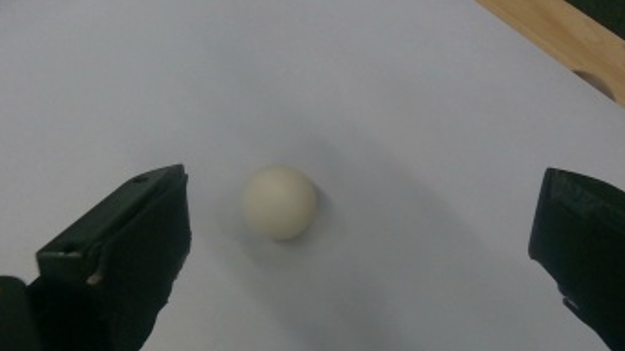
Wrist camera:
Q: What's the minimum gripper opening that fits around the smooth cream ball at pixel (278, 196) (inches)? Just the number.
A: 1.5
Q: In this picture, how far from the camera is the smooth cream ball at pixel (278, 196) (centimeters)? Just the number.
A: 19.8
